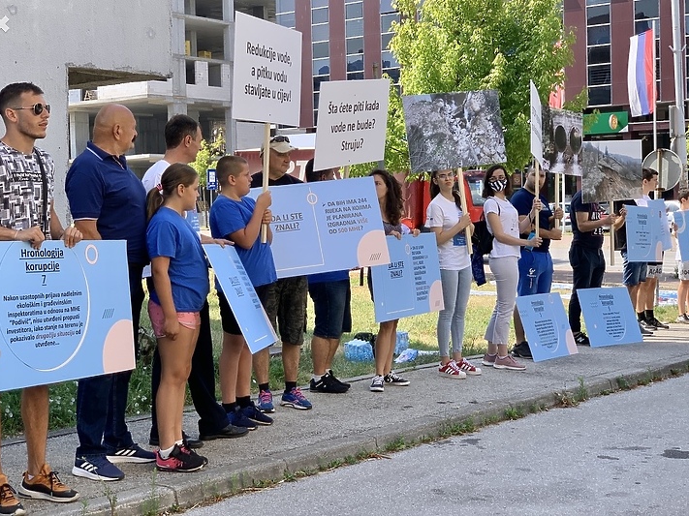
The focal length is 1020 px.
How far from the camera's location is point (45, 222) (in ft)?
17.7

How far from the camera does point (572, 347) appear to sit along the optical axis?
10542 mm

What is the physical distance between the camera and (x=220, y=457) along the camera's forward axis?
630 centimetres

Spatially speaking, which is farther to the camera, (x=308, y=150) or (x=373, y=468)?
(x=308, y=150)

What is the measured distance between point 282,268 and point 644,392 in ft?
12.1

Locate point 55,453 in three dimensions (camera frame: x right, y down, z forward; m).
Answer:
(-1.81, 1.23, 6.36)

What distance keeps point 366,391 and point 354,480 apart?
8.40 ft

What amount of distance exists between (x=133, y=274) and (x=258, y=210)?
117cm

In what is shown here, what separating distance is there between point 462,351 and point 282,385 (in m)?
3.03

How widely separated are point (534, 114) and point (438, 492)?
543 cm

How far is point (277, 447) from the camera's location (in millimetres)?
6566

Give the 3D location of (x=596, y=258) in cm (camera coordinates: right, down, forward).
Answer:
(291, 1, 1178)

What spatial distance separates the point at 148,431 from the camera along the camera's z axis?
709 centimetres

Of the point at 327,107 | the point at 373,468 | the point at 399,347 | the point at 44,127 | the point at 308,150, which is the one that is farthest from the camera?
the point at 308,150

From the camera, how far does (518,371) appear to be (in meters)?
9.83

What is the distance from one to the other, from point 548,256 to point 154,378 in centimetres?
578

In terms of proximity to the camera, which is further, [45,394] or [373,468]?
[373,468]

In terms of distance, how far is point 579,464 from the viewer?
21.0 feet

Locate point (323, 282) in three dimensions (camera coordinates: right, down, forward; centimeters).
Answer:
(-17, 20, 827)

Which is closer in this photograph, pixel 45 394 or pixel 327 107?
pixel 45 394

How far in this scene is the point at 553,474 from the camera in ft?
20.1

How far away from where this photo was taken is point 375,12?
5880 cm

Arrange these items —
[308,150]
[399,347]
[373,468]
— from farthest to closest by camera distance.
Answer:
[308,150] > [399,347] > [373,468]
